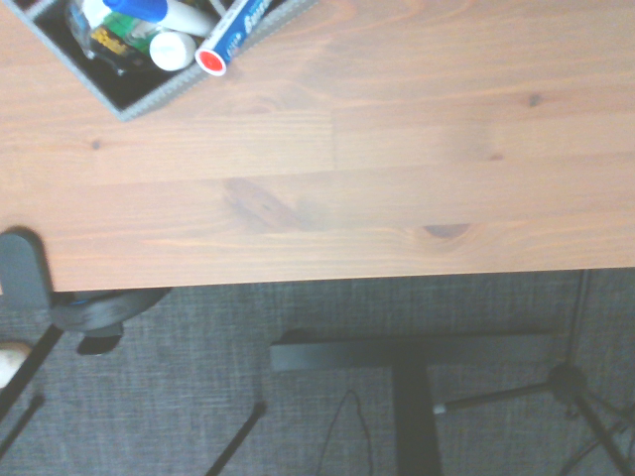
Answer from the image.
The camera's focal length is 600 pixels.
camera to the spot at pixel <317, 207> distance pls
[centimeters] approx. 46.0 centimetres
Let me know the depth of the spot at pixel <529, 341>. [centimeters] approx. 116.9 centimetres
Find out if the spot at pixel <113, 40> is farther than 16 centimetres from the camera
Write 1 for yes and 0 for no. 1
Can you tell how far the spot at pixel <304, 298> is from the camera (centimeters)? approx. 122.0 centimetres
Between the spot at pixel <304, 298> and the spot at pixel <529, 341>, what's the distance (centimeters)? approx. 44.5 centimetres
